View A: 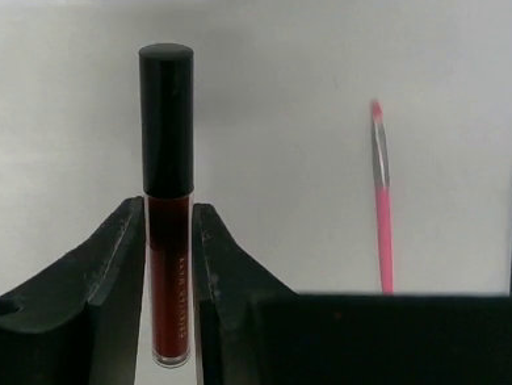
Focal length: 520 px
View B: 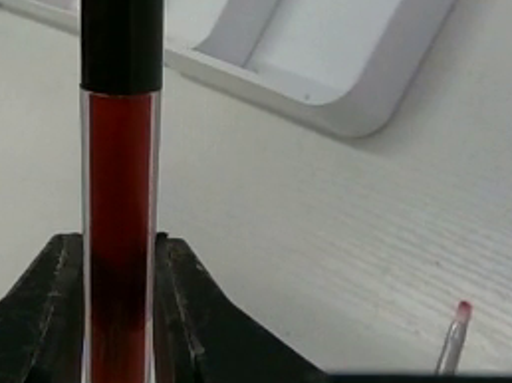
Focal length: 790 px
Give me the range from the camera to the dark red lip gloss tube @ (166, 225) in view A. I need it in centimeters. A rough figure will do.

14 centimeters.

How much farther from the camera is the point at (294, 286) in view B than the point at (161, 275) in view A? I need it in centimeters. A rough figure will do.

22 centimeters.

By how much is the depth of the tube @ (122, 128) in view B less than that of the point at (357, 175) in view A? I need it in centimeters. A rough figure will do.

12 centimeters.

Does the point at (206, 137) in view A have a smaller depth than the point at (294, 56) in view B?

Yes.

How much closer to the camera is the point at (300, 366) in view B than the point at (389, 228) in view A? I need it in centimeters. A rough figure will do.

17 centimeters.

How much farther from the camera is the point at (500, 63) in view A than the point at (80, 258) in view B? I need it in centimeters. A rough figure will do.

11 centimeters.

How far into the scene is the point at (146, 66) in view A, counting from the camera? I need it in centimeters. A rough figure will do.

12 centimeters.

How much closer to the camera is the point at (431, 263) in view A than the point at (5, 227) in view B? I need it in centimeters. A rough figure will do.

21 centimeters.

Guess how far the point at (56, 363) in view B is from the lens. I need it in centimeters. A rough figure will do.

9 centimeters.

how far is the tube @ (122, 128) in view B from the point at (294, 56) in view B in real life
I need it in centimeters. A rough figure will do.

30 centimeters.

